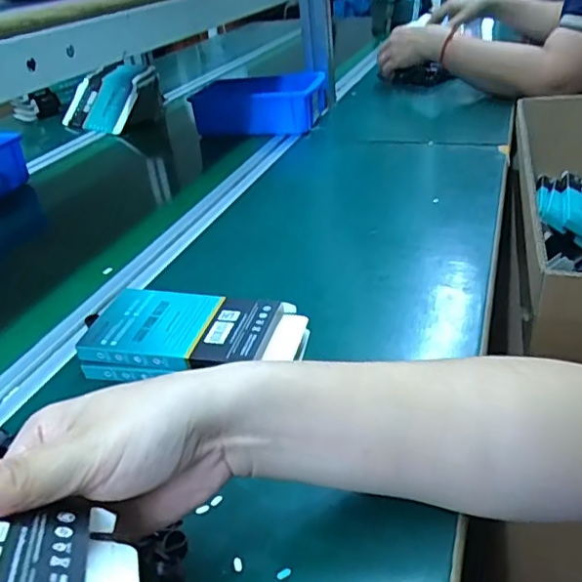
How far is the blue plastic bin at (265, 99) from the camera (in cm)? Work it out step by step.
Opposite edges: (192, 113), (326, 99)
Real span ≈ 21.8 cm
Span in pixels = √((326 − 192)² + (113 − 99)²) = 135 px
Focal length ≈ 580 px
Distance = focal length × real span / span in pixels = 580 × 21.8 / 135 = 93.7 cm
